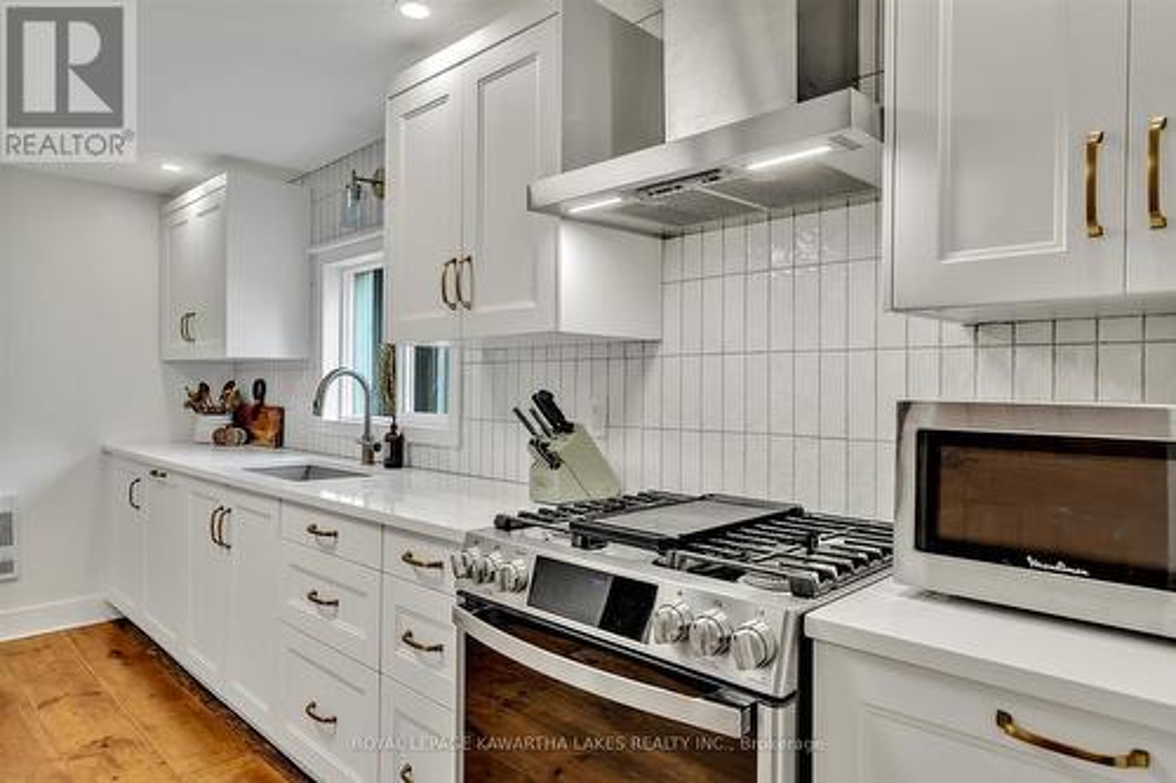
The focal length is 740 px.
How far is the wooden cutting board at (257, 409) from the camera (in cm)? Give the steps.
Endpoints: (260, 378), (260, 446)
True span ≈ 36.1 cm
Span in pixels = 446 - 378 = 68 px
Distance from the camera = focal length × true span / span in pixels = 740 × 36.1 / 68 = 392.9 cm
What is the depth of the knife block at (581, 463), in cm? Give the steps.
Endpoints: (529, 484), (622, 484)
True span ≈ 25.5 cm
Span in pixels = 622 - 529 = 93 px
Distance from the camera = focal length × true span / span in pixels = 740 × 25.5 / 93 = 202.9 cm
